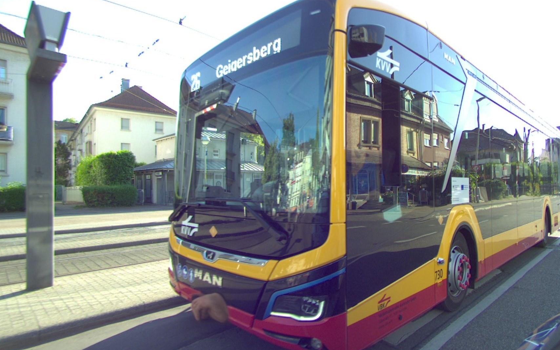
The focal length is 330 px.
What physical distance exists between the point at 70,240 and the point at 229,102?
733cm

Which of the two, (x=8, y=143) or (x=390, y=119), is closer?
(x=390, y=119)

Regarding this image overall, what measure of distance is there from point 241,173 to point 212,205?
1.70 metres

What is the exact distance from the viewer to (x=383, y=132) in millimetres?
3699

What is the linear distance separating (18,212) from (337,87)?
2051 cm

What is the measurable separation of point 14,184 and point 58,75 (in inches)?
863

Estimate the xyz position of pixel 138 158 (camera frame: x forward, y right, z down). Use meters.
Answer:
(39.78, -17.37, -1.96)

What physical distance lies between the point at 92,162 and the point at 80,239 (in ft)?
60.4

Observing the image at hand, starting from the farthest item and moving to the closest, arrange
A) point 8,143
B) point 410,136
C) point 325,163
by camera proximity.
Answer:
1. point 8,143
2. point 410,136
3. point 325,163

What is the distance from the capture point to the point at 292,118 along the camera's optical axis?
499 cm

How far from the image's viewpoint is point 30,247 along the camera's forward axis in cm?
719

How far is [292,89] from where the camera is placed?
2679 millimetres

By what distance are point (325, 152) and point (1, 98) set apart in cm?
2600

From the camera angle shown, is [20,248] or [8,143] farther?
[8,143]

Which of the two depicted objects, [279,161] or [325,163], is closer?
[325,163]

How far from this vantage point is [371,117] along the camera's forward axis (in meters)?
3.87

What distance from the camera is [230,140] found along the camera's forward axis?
184 inches

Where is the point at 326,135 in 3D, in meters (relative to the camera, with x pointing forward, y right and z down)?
(2.35, 0.33, -0.27)

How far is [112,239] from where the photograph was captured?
27.1ft

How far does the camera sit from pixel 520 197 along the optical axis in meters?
5.84

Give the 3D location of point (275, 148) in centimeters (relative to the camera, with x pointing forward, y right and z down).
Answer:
(356, -5, -28)

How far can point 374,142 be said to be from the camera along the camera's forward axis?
11.5 ft

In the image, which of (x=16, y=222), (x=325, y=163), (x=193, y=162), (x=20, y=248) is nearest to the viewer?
(x=325, y=163)
